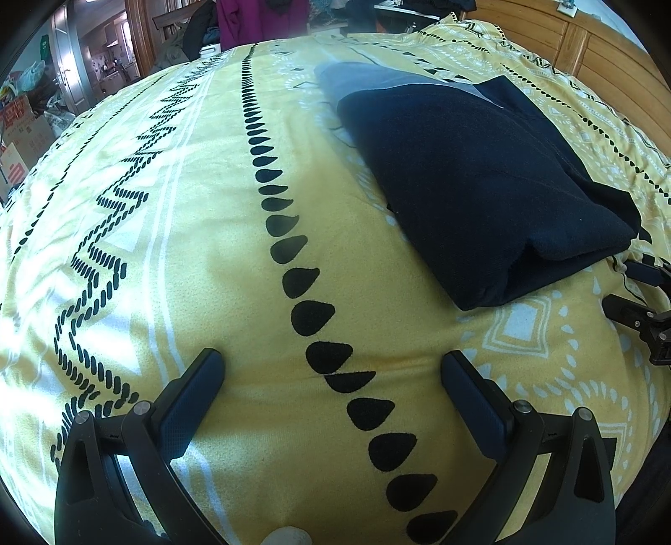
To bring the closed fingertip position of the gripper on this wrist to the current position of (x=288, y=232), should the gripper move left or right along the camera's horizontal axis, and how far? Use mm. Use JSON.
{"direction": "left", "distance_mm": 24}

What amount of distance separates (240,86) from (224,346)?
37.7 centimetres

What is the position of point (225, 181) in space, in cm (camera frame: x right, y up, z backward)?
(-7.6, 6.8, -15.8)

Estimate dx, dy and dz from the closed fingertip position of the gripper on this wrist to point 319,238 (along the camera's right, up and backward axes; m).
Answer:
(-0.008, 0.056, -0.002)

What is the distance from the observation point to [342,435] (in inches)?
3.35

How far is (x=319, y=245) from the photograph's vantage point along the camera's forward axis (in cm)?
13.0

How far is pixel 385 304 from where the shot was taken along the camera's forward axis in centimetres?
11.4

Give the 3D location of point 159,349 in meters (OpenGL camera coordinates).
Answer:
(-0.083, -0.033, -0.099)

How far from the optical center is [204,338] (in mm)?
103

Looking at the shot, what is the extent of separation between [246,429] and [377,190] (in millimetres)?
146

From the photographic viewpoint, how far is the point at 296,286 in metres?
0.118

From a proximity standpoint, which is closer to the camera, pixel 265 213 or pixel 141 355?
pixel 141 355

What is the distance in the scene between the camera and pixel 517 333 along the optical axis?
0.341ft

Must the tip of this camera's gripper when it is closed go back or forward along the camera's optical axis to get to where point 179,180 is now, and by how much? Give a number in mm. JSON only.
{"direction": "forward", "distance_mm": 31}

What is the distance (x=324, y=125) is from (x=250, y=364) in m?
0.203

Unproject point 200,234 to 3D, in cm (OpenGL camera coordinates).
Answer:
(-7.7, 2.6, -13.3)

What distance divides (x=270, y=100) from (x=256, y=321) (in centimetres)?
26.7

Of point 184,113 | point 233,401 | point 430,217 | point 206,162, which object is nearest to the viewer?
point 233,401

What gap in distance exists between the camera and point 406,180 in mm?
135

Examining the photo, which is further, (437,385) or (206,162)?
(206,162)

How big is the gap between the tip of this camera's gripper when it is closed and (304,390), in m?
0.039

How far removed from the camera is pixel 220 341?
0.103 metres

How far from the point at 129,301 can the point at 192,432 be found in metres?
0.082

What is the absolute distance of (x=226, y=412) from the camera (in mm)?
88

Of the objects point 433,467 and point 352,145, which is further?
point 352,145

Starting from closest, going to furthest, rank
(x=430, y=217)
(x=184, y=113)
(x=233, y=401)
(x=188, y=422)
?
(x=188, y=422) → (x=233, y=401) → (x=430, y=217) → (x=184, y=113)

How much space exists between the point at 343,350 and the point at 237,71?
1.784 feet
